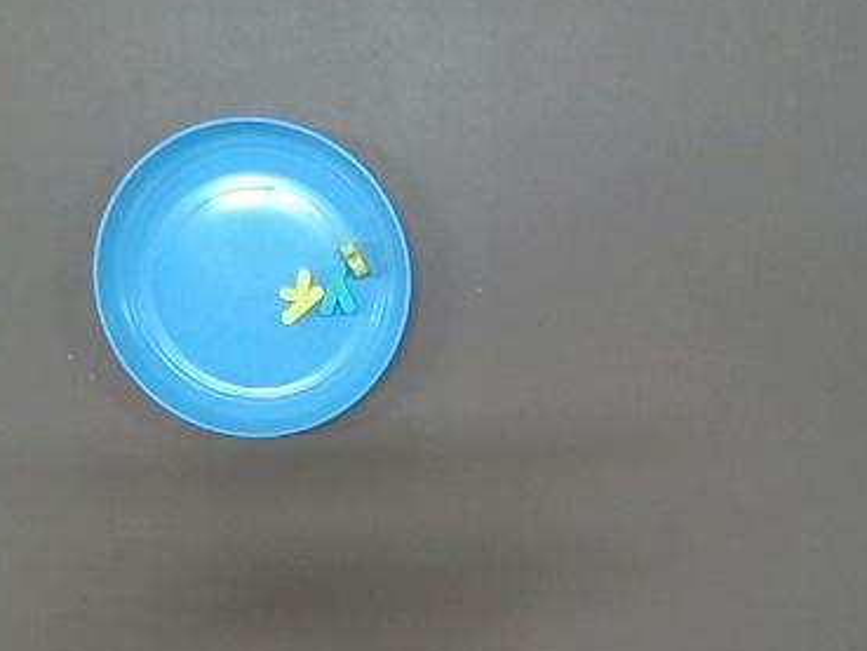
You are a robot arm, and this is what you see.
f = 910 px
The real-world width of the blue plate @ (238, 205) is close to 19.8 cm.
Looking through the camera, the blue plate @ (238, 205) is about 57.7 cm away.
